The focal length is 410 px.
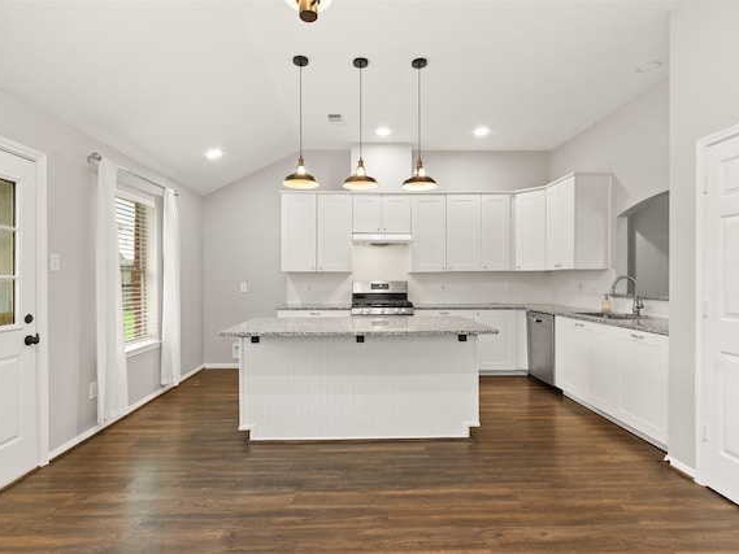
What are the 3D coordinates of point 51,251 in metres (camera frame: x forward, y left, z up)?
(2.90, 2.25, 0.18)

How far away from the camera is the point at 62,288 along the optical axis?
3016 mm

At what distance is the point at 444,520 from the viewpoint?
7.09 ft

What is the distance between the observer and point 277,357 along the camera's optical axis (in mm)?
3225

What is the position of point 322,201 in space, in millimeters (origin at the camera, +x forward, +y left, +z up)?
(5423, 618, 994)

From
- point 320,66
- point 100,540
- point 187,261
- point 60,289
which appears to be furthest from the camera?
point 187,261

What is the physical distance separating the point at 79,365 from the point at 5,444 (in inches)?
29.6

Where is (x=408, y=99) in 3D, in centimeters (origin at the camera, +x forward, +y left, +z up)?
(417, -39, 181)

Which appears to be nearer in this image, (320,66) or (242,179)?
(320,66)

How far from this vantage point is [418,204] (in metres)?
5.46

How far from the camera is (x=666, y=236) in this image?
382cm

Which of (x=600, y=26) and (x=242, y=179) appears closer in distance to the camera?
(x=600, y=26)

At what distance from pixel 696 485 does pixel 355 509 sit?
2.10 metres

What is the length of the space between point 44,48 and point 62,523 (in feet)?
8.76

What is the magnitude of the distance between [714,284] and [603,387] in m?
1.56

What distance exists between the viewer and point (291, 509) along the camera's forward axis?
228cm

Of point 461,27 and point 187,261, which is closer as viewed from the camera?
point 461,27

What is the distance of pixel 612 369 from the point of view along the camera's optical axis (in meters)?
3.56

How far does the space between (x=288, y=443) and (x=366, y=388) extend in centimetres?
74

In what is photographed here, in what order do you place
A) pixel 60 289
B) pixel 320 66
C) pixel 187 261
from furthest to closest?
pixel 187 261 > pixel 320 66 > pixel 60 289

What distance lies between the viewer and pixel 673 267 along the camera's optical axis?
2.78m

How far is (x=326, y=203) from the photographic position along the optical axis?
5.43 m

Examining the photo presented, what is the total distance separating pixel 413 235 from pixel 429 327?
2.52 metres
